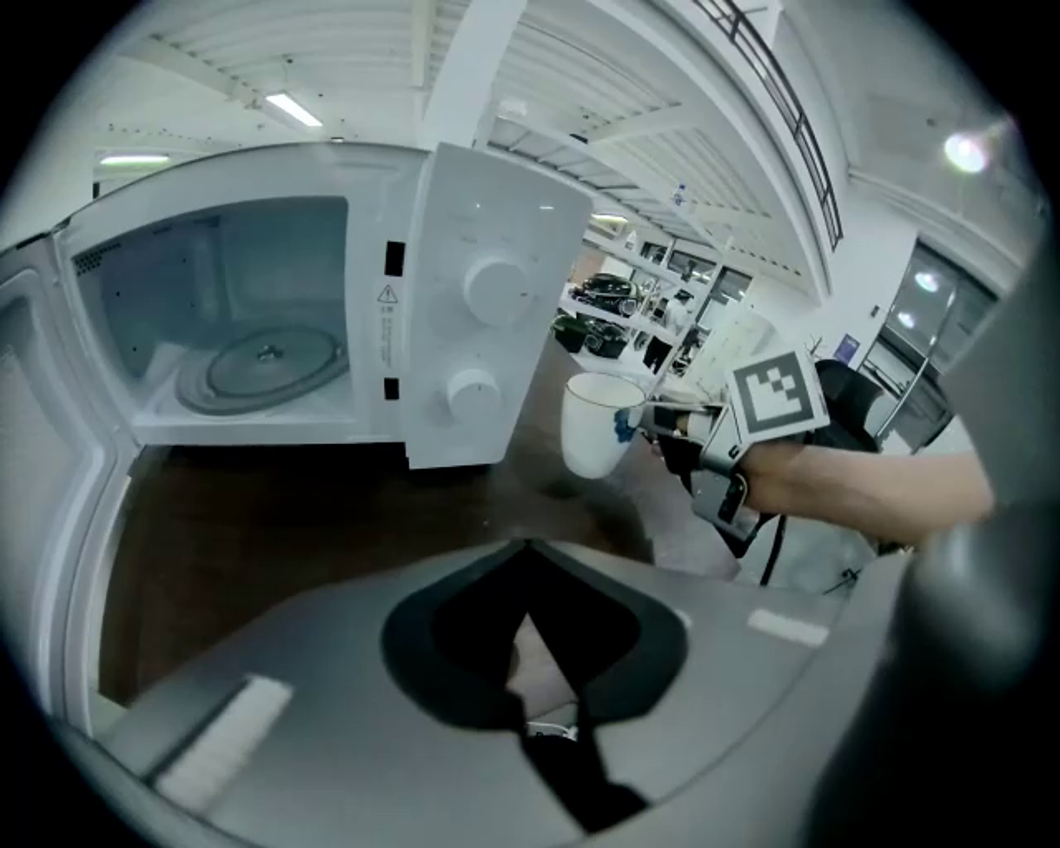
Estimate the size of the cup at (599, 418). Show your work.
True size ≈ 12.7 cm
Opposite edges: (588, 478), (609, 374)
Apparent size = √((609 - 588)² + (478 - 374)²) = 106 px
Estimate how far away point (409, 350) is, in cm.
14.7
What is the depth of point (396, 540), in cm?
17.4
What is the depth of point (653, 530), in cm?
25.9
